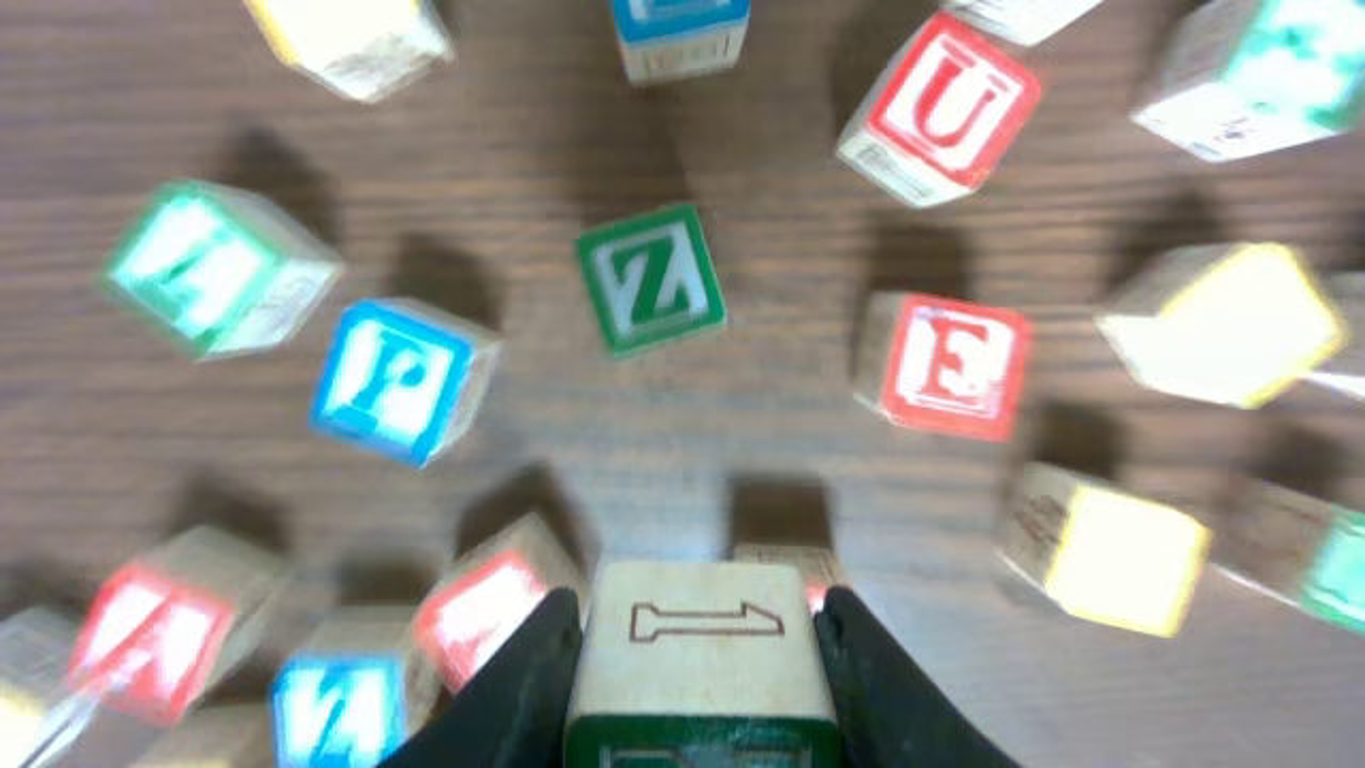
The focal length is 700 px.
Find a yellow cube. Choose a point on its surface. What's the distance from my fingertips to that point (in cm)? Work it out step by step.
Where the fingertips would meet: at (680, 629), depth ≈ 9.5 cm
Yellow cube: at (1101, 545), depth ≈ 17.4 cm
Forward = object depth - fingertip depth = 17.4 - 9.5 = 7.9 cm
Right of the fingertips ≈ 10.6 cm
Down from the fingertips ≈ 0.7 cm
Straight-line distance = √(forward² + right² + down²) = √(7.9² + 10.6² + 0.7²) = 13.2 cm
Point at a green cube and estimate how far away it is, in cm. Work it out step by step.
Location: (647, 265)
Edge pixels: (633, 217), (668, 340)
Size in the image = √((668 - 633)² + (340 - 217)²) = 128 px
Physical size ≈ 3.0 cm
Depth = focal length × physical size / size in the image = 700 × 3.0 / 128 = 16.4 cm
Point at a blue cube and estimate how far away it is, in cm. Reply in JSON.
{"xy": [679, 35], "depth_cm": 15.5}
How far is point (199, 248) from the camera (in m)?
0.158
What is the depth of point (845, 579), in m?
0.203
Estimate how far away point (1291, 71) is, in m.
0.159
